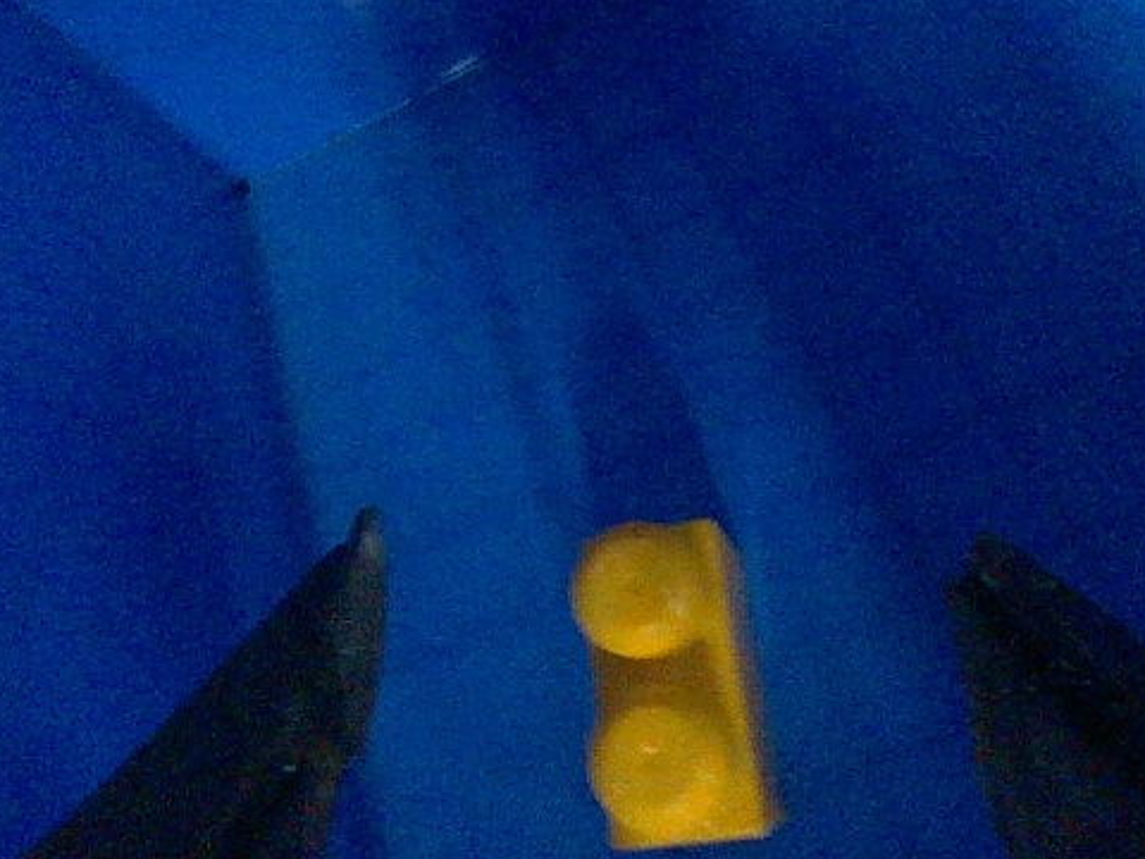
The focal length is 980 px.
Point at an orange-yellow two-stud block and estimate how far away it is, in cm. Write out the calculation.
Location: (671, 683)
Opposite edges: (640, 523), (693, 845)
Apparent span = √((693 − 640)² + (845 − 523)²) = 326 px
Physical span ≈ 6.5 cm
Distance = focal length × physical span / apparent span = 980 × 6.5 / 326 = 19.5 cm
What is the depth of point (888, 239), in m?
0.269
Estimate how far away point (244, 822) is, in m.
0.069
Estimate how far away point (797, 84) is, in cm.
29.9
